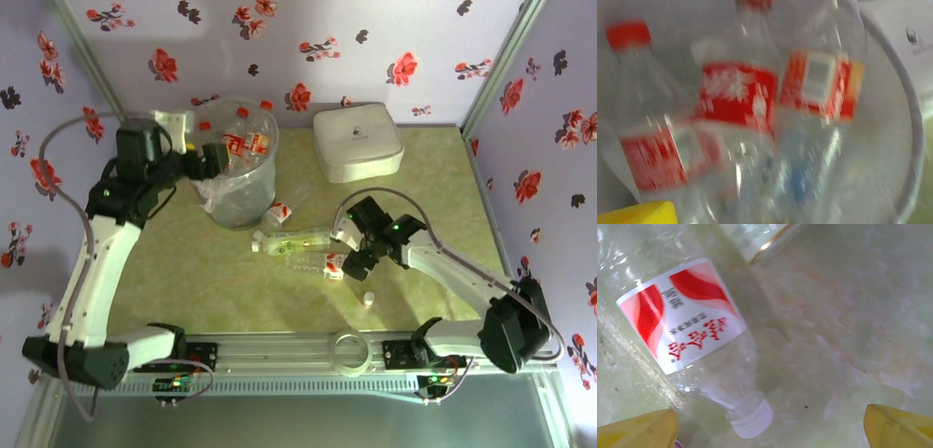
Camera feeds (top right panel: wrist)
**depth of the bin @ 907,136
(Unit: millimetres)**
233 mm, roughly.

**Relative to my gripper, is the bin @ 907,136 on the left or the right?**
From what I can see, right.

